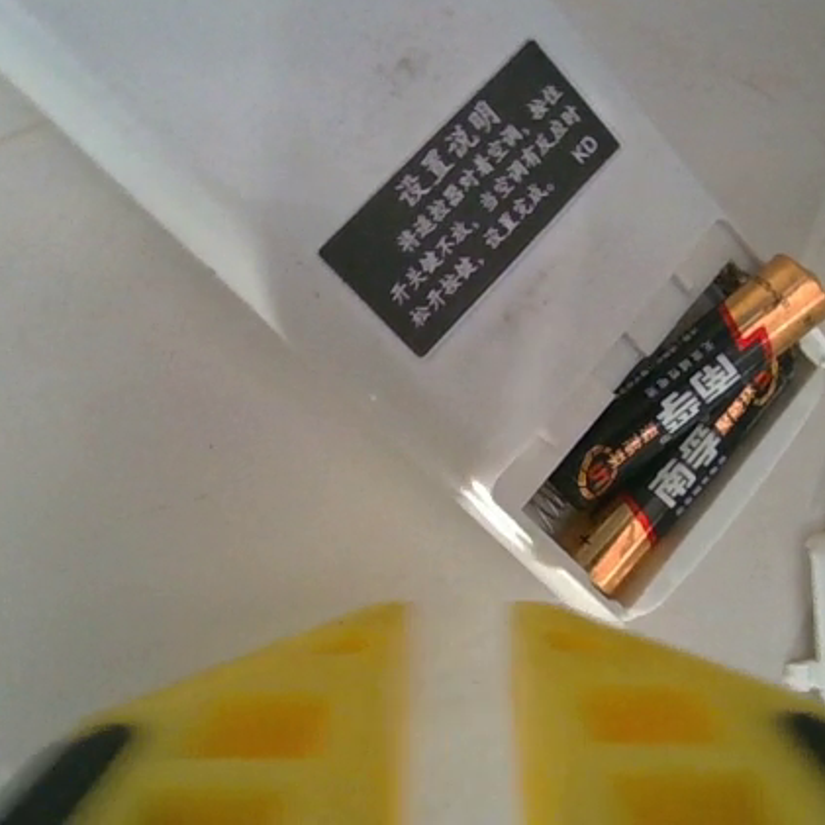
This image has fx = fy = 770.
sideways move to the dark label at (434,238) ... 0.3 cm to the left
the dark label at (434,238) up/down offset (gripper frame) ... 4.5 cm up
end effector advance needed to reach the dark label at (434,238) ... 1.7 cm
